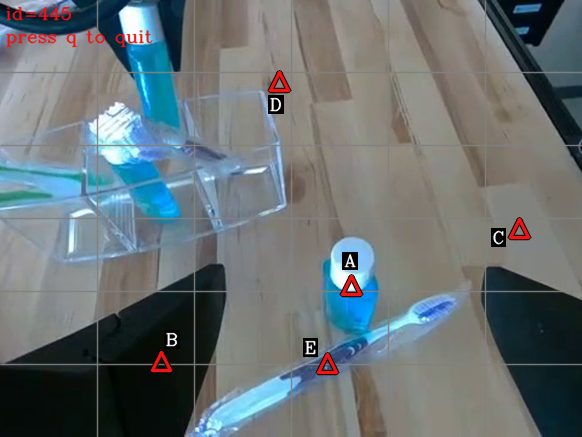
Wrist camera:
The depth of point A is 21.1 centimetres.
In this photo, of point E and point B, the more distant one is point E.
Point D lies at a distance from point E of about 29.3 centimetres.
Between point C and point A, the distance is 18.4 centimetres.
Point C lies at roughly 30.7 centimetres from the camera.
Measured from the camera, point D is 42.1 centimetres away.
